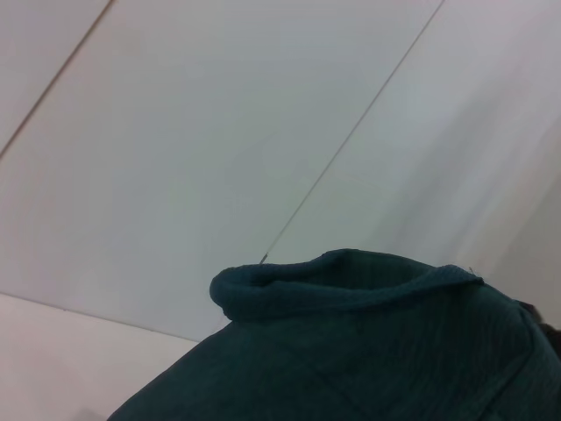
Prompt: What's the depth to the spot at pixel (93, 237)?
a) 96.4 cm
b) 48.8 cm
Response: b) 48.8 cm

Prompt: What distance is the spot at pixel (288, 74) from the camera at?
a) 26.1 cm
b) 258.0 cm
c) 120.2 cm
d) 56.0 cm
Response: d) 56.0 cm

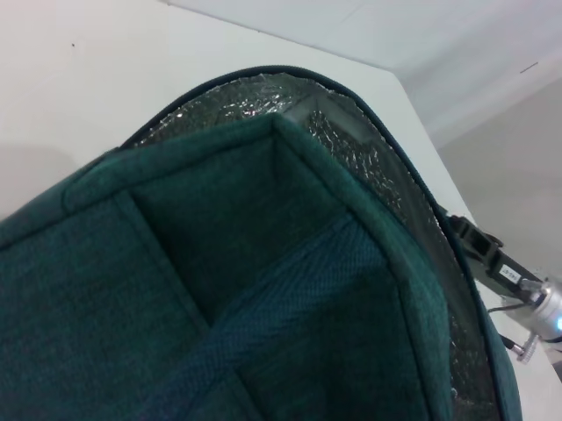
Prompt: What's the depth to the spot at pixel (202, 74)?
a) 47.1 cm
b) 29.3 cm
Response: a) 47.1 cm

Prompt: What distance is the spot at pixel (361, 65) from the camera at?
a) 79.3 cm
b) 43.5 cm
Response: a) 79.3 cm

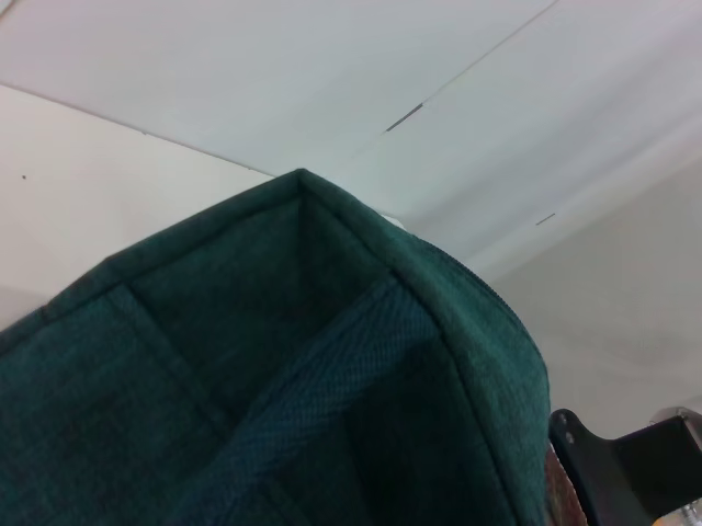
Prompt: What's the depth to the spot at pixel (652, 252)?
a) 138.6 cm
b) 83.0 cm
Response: a) 138.6 cm

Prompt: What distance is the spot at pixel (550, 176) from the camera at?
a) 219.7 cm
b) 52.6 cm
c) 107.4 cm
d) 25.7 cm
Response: c) 107.4 cm

